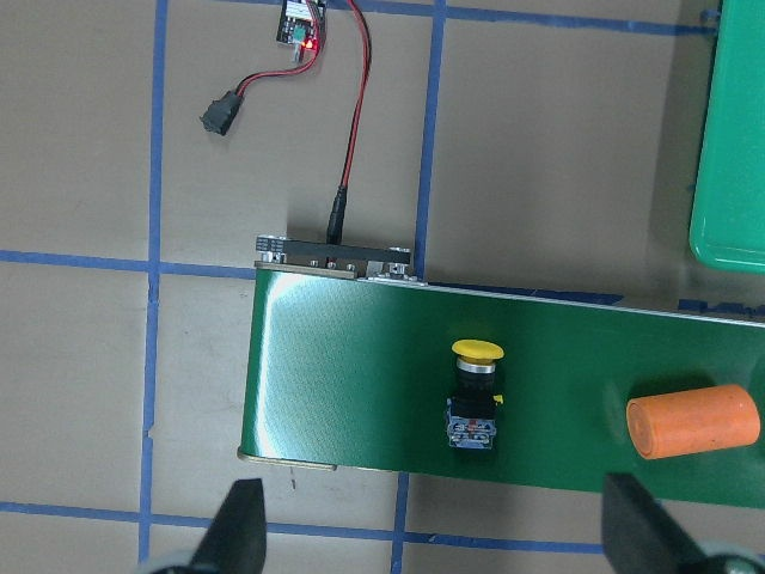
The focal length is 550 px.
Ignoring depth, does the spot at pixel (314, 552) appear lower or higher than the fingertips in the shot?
In the shot, the spot at pixel (314, 552) appears lower than the fingertips.

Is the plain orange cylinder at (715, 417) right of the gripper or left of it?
Looks like right.

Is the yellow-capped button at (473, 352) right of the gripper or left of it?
Looks like right.

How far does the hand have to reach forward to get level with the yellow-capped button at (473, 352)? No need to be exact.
26cm forward.

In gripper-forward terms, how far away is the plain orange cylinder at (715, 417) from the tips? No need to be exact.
Looks like 25cm.

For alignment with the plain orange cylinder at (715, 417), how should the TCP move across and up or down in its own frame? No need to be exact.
The gripper should go 23cm right and 7cm down.

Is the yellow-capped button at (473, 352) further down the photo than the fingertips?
No.

